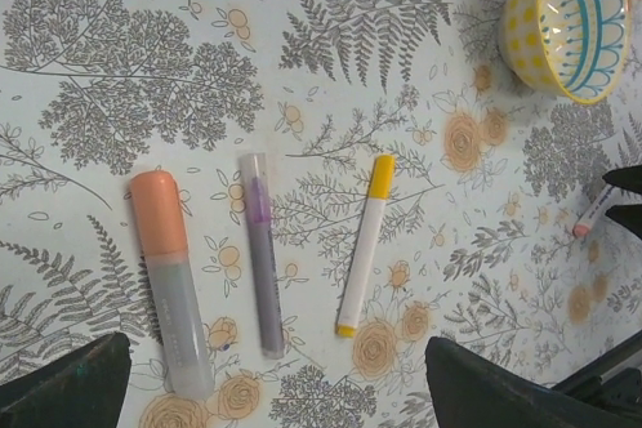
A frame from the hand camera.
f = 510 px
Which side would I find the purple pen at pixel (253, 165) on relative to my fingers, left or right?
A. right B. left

B

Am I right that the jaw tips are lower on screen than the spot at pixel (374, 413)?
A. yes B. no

B

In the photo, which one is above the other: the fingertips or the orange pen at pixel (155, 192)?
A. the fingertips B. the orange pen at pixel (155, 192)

B

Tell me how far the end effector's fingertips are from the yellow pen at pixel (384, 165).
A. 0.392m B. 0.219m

B

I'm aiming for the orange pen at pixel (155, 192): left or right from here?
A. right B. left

B

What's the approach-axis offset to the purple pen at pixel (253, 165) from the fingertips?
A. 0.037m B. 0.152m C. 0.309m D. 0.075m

B

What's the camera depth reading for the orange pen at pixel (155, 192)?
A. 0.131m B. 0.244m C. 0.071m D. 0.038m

B

